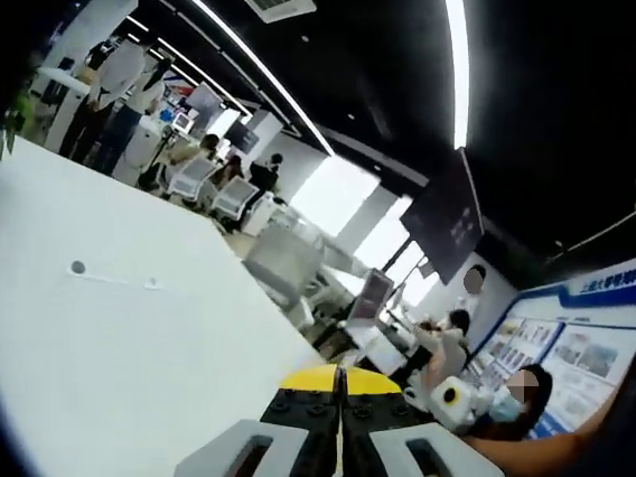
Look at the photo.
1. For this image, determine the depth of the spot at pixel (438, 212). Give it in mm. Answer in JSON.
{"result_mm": 739}
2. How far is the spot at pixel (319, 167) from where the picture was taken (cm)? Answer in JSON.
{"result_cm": 579.0}
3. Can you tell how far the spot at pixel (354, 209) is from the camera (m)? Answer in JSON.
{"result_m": 5.216}
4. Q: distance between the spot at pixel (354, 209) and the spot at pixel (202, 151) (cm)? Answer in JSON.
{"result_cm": 365.1}
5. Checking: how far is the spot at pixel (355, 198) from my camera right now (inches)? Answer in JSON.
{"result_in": 207.9}
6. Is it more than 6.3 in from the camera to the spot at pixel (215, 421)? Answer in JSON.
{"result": true}
